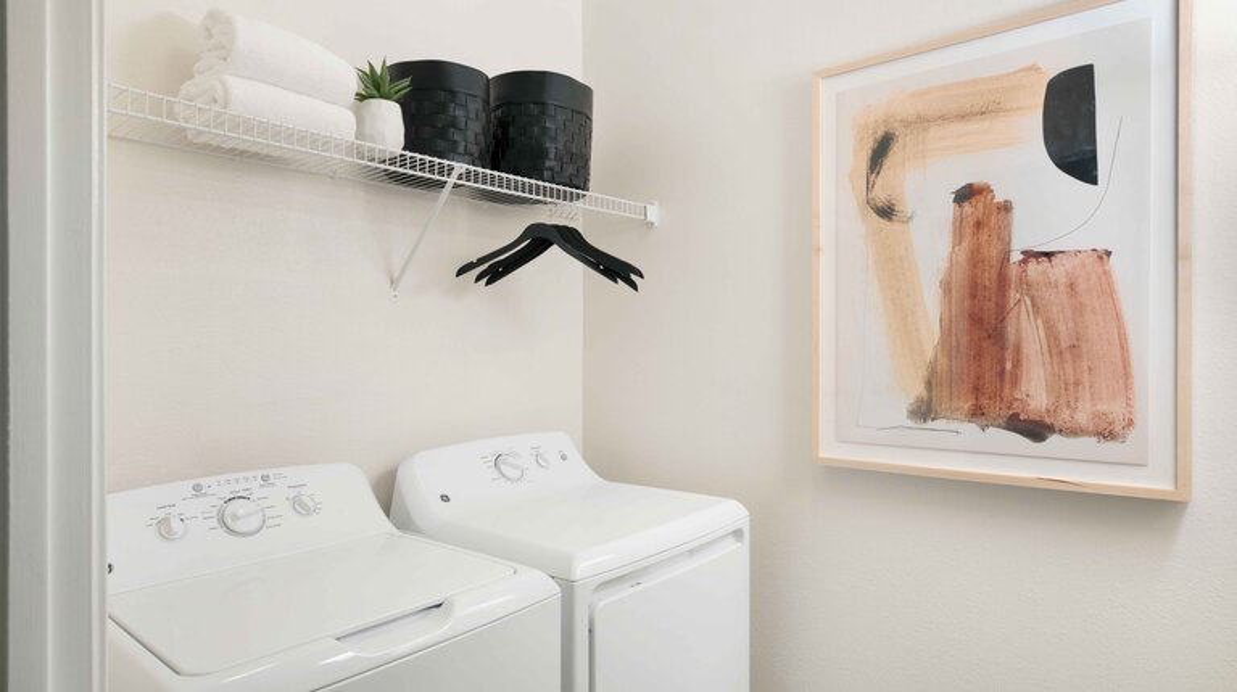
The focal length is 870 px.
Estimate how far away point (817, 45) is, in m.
1.936
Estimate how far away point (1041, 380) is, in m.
1.615
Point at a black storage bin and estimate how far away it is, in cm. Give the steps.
Location: (543, 127)
Opposite edges: (513, 73), (577, 189)
Span in pixels = √((577 − 513)² + (189 − 73)²) = 132 px
Physical span ≈ 29.2 cm
Depth = focal length × physical span / span in pixels = 870 × 29.2 / 132 = 192.5 cm
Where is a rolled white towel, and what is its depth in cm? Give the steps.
Location: (263, 107)
Opposite edges: (181, 94), (355, 119)
Span in pixels = √((355 − 181)² + (119 − 94)²) = 176 px
Physical span ≈ 29.8 cm
Depth = focal length × physical span / span in pixels = 870 × 29.8 / 176 = 147.3 cm
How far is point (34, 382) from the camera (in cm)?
71.3
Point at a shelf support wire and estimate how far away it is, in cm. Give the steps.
Location: (426, 227)
Opposite edges: (392, 296), (459, 166)
Span in pixels = √((459 − 392)² + (296 − 166)²) = 146 px
Physical span ≈ 30.4 cm
Depth = focal length × physical span / span in pixels = 870 × 30.4 / 146 = 181.2 cm
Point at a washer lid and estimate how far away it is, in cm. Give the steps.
Location: (295, 599)
Opposite edges: (128, 631), (511, 567)
Span in pixels = √((511 − 128)² + (631 − 567)²) = 388 px
Physical span ≈ 58.0 cm
Depth = focal length × physical span / span in pixels = 870 × 58.0 / 388 = 130.1 cm
